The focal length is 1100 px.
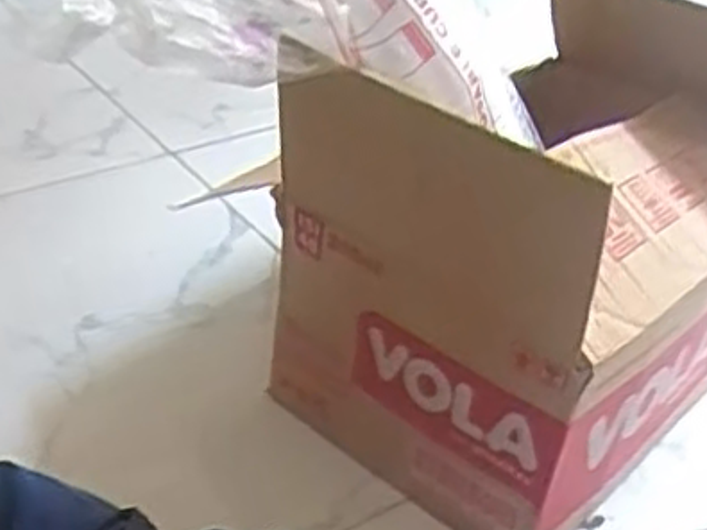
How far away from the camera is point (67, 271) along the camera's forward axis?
895mm

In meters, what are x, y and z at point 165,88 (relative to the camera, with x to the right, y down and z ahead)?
(-0.195, -0.183, 1.130)

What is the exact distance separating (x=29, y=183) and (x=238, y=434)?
14.35 inches

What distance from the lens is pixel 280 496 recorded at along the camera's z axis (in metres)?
0.743

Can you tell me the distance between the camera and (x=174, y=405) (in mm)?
798

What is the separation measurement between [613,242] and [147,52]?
0.966ft

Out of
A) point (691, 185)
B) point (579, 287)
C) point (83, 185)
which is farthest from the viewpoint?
point (83, 185)

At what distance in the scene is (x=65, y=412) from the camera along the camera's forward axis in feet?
2.559

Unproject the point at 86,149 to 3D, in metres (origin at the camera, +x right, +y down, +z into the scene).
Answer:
(-0.258, -0.112, 1.052)

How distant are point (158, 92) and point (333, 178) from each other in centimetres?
52.4

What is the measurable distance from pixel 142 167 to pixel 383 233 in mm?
422

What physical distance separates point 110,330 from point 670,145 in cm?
44.4

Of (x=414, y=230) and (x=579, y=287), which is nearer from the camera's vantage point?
(x=579, y=287)

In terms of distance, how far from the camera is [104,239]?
3.064 feet

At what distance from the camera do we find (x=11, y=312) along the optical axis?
0.855 metres

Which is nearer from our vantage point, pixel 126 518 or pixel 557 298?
pixel 557 298

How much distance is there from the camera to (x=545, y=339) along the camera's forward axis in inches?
23.81

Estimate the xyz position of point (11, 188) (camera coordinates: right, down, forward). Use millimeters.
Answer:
(-316, -70, 1003)

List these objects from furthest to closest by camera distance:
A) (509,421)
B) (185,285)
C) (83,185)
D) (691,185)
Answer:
1. (83,185)
2. (185,285)
3. (691,185)
4. (509,421)

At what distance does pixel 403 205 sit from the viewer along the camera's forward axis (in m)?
0.652

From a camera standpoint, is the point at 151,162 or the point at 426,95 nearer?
the point at 426,95

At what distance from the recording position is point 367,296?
70.6cm

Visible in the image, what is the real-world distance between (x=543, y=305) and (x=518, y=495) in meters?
0.143
